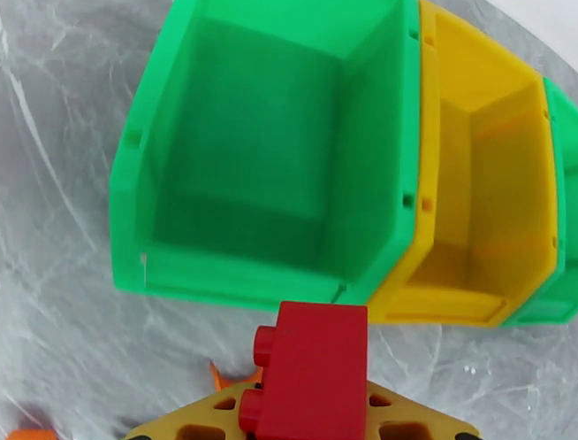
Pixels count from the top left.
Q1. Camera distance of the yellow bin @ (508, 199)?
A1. I'd estimate 22.4 cm.

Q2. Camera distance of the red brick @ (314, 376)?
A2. I'd estimate 6.5 cm.

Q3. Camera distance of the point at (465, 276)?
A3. I'd estimate 25.0 cm.

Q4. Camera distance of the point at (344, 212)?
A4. I'd estimate 19.6 cm.

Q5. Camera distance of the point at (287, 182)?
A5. I'd estimate 21.6 cm.

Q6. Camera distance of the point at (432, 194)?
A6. I'd estimate 15.3 cm.

